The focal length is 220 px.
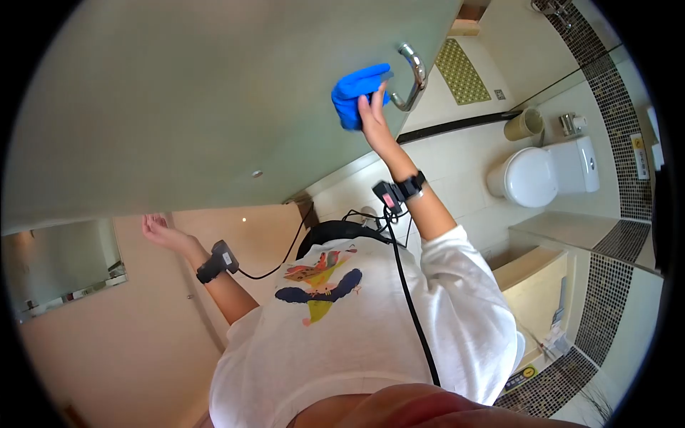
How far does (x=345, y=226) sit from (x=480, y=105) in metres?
1.464

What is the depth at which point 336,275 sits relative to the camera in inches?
11.96

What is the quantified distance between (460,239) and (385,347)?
26.2cm

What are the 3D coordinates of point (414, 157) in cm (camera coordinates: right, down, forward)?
(44.6, -37.0, 115.8)

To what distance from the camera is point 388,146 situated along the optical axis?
13.87 inches

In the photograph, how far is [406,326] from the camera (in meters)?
0.204

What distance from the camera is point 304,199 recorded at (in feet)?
4.511

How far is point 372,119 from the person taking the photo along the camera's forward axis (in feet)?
1.092

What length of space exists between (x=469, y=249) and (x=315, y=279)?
0.264 m

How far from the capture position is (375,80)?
0.305 m

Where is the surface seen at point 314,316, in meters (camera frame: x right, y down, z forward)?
(-0.026, 0.111, 0.240)

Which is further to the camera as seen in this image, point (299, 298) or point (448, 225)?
point (448, 225)

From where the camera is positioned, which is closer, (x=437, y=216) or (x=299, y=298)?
(x=299, y=298)

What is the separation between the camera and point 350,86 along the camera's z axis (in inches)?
11.92

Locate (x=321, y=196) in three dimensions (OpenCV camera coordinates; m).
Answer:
(-0.092, -0.160, 1.379)

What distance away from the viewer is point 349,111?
1.148 ft

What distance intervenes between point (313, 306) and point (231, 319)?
230 millimetres

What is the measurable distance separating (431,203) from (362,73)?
25.8cm

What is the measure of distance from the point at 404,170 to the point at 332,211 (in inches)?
38.03

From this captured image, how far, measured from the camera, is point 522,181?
86.5 cm

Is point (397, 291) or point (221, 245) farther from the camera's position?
point (221, 245)
